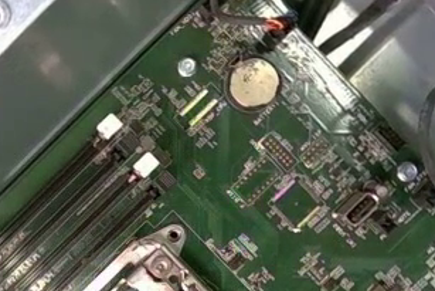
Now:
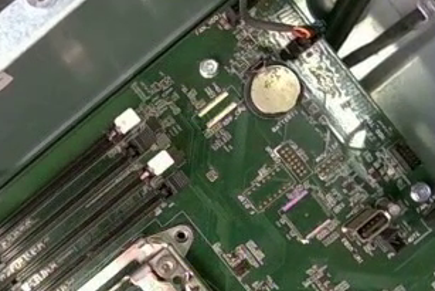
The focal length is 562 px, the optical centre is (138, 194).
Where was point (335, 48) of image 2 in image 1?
[310, 37]
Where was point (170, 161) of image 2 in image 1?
[156, 162]
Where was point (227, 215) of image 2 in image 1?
[217, 210]
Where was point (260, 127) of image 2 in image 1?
[242, 121]
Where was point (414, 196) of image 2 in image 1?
[401, 176]
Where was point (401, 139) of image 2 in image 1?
[383, 121]
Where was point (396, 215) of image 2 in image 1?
[384, 196]
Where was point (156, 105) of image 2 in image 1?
[138, 108]
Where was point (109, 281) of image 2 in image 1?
[106, 286]
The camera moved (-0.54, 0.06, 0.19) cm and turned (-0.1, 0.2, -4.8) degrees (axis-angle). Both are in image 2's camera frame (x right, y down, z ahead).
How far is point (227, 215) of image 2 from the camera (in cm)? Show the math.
Match in image 1: (217, 210)
Lens distortion: small
Without the rotation = (217, 210) rotated by (0.1, -0.2, 4.8) degrees = (213, 215)
Parallax in x = 213 - 227 = -14 px
Pixels from centre = 213 - 138 = 75 px
Depth = (focal length × move right - pixels from centre × move ahead) / parallax = (562 × (-0.54) - 75 × 0.19) / (-14) = (-303.48 - 14.25) / (-14) = -317.73 / (-14) = 22.7 cm
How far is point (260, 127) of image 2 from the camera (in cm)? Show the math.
Match in image 1: (242, 121)
Lens distortion: small
Without the rotation = (242, 121) rotated by (0.1, -0.2, 4.8) degrees = (246, 129)
Parallax in x = 246 - 260 = -14 px
Pixels from centre = 246 - 138 = 108 px
Depth = (focal length × move right - pixels from centre × move ahead) / parallax = (562 × (-0.54) - 108 × 0.19) / (-14) = (-303.48 - 20.52) / (-14) = -324 / (-14) = 23.1 cm
